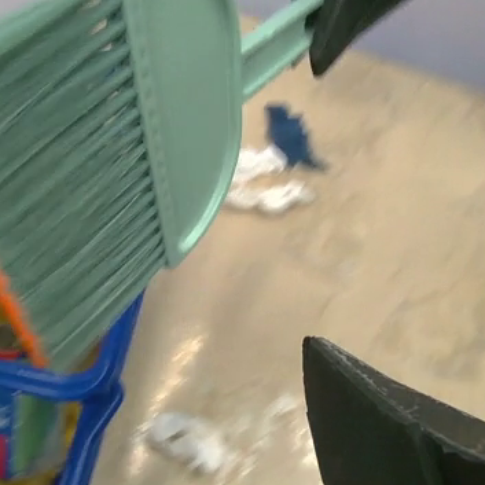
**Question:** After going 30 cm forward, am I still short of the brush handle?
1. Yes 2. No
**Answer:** 2.

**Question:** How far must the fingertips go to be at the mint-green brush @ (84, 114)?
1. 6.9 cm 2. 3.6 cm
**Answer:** 1.

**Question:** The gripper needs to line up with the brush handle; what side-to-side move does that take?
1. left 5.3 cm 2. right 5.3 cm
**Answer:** 2.

